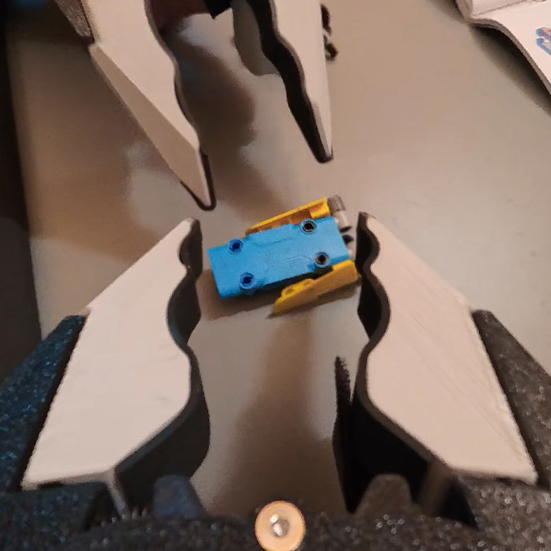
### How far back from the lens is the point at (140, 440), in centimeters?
6.7 centimeters.

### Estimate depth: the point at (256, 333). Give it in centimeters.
17.6 centimeters.

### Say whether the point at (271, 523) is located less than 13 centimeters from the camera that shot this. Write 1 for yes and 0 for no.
1

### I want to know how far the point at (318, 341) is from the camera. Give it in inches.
6.9 inches.

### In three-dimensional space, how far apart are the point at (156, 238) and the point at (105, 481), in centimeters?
14.2 centimeters.

